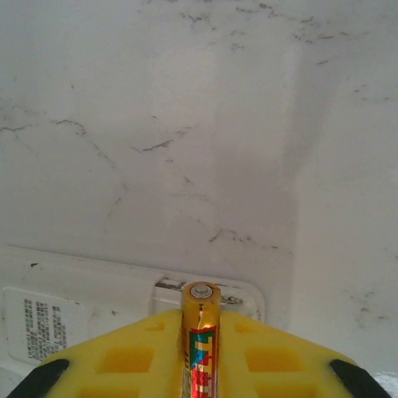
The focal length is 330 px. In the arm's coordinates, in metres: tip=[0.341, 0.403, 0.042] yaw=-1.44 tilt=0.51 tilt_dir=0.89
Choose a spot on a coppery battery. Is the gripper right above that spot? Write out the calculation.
Coppery battery: pixel (201, 332)
Where the gripper would land: (201, 327)
Offset right in the image ≈ 0.003 m
Offset up in the image ≈ 0.004 m
Image right, in the arm's axes = (cos(yaw), sin(yaw)) = (cos(-1.44), sin(-1.44)) = (0.130, -0.991)
Image up, in the arm's axes = (-sin(yaw), cos(yaw)) = (0.991, 0.130)
Move = offset right × image right + offset up × image up = 0.003 × (0.130, -0.991) + 0.004 × (0.991, 0.130) = (0.004, -0.002) m
Target = tip + move = (0.341, 0.403) + (0.004, -0.002) = (0.345, 0.401) m
Length of the move = √(0.004² + (-0.002)²) = 0.004 m
Lined up (within 0.02 m)? 0.004 < 0.02, so yes
